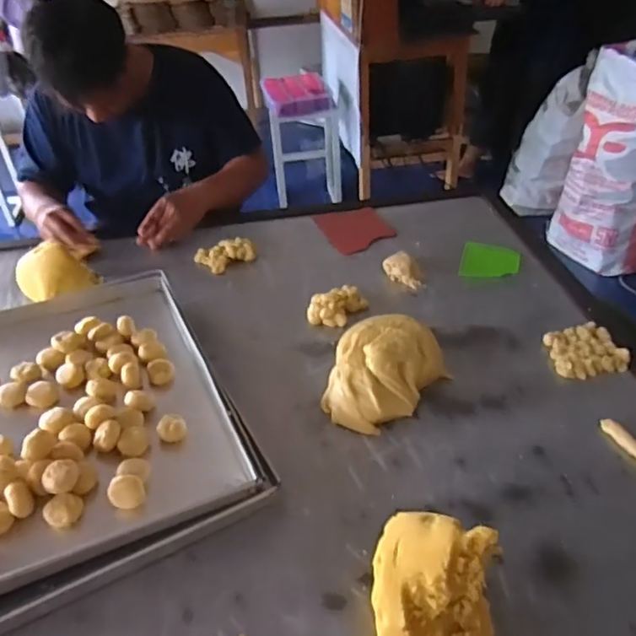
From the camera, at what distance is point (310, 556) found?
65.0cm

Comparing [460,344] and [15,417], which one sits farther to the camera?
[460,344]

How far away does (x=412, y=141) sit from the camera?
2.470m

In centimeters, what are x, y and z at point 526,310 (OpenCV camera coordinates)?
(36.3, -1.2, 99.6)

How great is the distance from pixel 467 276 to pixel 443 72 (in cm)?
160.6

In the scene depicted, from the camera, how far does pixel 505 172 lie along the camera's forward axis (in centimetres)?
275.2

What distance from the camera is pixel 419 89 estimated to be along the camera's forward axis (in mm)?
2450

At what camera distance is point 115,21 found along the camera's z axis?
1.069 m

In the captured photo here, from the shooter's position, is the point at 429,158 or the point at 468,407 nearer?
the point at 468,407

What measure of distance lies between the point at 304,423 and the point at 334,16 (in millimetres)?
2217

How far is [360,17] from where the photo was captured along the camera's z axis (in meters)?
2.163

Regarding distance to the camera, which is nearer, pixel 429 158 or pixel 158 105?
pixel 158 105

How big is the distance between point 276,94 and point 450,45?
33.85 inches

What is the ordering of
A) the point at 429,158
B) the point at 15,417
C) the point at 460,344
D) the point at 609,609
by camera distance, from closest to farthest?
the point at 609,609
the point at 15,417
the point at 460,344
the point at 429,158

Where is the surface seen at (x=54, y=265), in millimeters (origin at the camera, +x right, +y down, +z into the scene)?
(-479, -96, 1041)

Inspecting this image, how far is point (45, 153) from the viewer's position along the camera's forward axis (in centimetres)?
138.4

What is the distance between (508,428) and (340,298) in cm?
36.3

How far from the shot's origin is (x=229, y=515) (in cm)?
70.9

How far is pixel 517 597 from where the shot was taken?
61.2cm

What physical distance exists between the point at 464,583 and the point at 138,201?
45.24 inches

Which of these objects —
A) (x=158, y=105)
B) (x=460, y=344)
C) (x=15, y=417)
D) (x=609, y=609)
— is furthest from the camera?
(x=158, y=105)

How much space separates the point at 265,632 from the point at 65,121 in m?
1.215

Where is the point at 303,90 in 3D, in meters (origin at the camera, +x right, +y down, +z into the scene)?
(-0.068, -1.041, 2.620)
